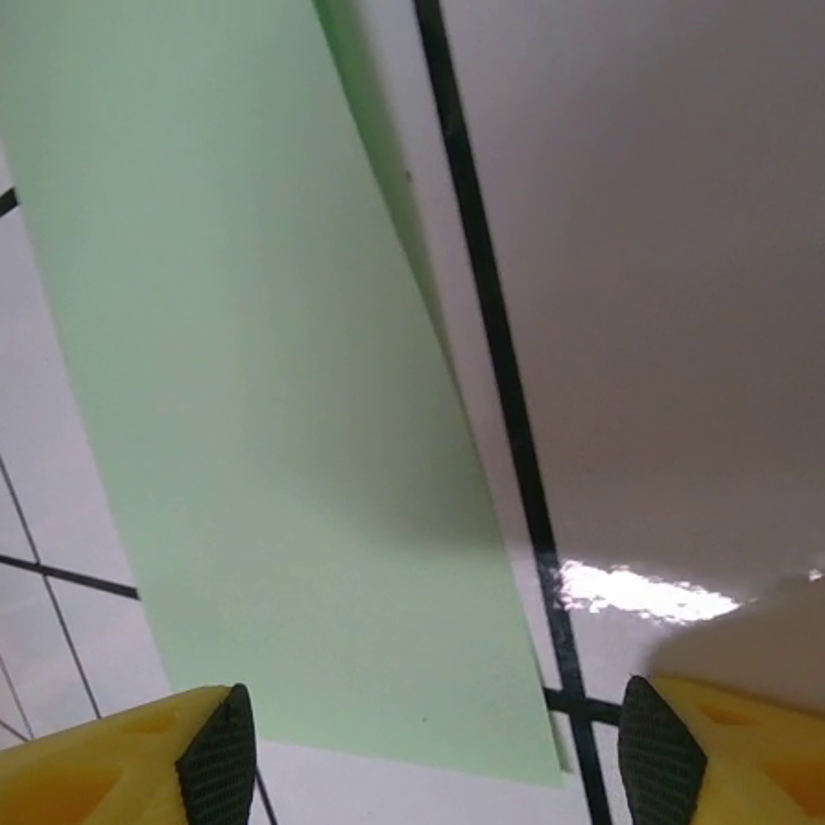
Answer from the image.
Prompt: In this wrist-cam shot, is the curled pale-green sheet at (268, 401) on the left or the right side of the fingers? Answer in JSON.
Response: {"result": "left"}

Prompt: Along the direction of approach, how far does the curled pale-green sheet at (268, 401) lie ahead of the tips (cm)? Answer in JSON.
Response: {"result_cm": 4.8}

